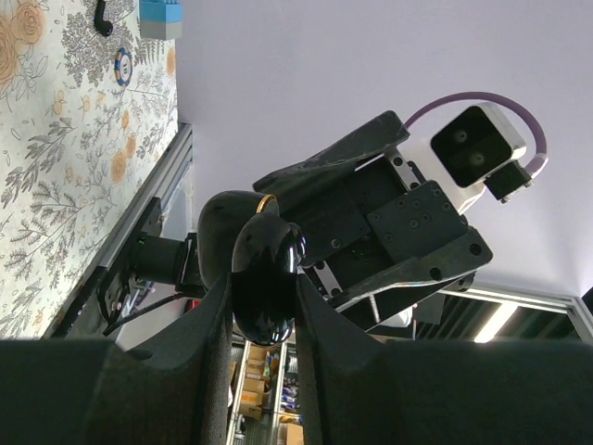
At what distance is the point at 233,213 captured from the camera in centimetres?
15.1

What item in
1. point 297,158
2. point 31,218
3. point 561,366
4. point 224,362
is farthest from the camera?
point 297,158

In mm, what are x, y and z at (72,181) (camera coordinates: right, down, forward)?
(-209, -38, 357)

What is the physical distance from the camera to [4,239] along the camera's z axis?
0.275 m

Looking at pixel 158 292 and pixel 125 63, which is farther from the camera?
pixel 158 292

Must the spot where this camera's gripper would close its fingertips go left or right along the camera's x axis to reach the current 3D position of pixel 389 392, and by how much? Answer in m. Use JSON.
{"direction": "right", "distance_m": 0.022}

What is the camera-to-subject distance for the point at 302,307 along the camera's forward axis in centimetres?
10.9

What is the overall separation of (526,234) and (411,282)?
2.620 feet

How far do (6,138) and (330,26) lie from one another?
518mm

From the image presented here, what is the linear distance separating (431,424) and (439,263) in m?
0.203

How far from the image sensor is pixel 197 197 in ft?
2.858

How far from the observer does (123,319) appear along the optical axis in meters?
0.490

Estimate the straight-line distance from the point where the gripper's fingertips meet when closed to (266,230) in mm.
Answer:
25

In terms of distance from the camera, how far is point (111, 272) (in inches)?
18.05

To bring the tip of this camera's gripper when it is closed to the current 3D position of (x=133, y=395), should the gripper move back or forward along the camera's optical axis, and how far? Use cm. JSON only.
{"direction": "back", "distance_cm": 10.6}

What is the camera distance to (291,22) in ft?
2.082

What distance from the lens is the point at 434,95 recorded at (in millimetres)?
701

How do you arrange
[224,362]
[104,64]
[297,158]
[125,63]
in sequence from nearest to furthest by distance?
[224,362]
[104,64]
[125,63]
[297,158]

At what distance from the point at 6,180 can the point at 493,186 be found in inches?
13.06

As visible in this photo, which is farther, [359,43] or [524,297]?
[524,297]

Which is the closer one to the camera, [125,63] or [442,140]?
[442,140]

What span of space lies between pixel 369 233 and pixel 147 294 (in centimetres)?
47.6

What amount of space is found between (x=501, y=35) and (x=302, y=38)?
310 millimetres

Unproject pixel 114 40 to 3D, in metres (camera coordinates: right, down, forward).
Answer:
(-0.188, -0.188, 0.400)

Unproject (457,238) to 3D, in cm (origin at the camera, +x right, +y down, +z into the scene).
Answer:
(9.4, 1.0, 23.9)

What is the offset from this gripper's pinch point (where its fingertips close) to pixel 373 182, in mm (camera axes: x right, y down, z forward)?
(62, -47, 118)

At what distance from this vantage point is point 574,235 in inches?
34.54
